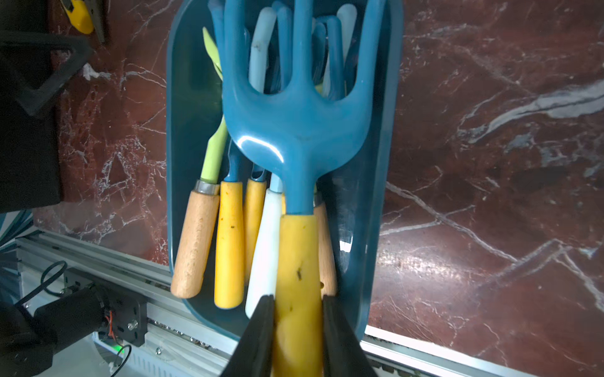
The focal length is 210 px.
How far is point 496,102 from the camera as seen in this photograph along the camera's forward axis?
0.480ft

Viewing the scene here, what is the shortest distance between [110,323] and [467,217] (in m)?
0.474

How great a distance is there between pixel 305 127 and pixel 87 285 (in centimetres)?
44.7

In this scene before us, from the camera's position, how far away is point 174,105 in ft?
0.552

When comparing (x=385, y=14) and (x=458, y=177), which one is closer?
(x=385, y=14)

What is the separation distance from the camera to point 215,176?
173 millimetres

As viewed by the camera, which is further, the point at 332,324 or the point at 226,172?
the point at 226,172

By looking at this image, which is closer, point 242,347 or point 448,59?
point 242,347

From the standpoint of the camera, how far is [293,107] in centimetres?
9.4

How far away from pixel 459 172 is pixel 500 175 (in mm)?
24

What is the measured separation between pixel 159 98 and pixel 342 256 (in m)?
0.274

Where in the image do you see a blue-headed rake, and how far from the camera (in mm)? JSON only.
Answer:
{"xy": [294, 130], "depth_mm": 92}

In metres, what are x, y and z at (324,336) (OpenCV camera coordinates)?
(0.010, 0.049, 0.074)

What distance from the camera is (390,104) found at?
11.0cm

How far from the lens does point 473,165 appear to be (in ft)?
0.506

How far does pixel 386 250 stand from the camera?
0.597 ft

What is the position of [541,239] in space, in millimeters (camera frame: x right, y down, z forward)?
(167, 35, 144)

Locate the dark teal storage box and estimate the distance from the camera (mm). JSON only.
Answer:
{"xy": [183, 98], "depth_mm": 174}

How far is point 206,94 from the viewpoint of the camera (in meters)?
0.192
